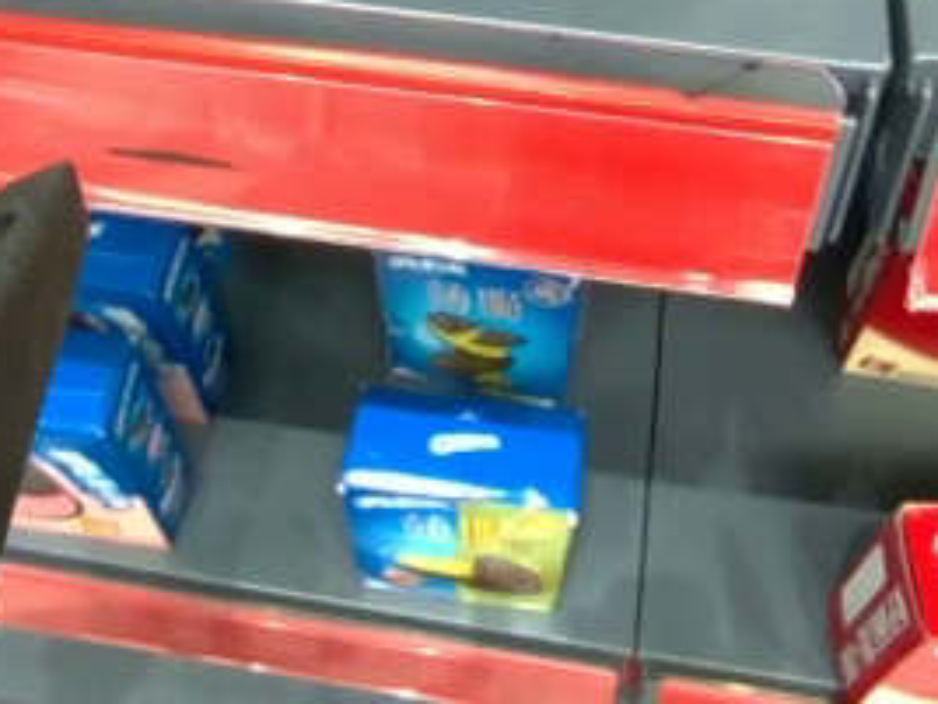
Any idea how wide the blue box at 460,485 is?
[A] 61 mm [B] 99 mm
B
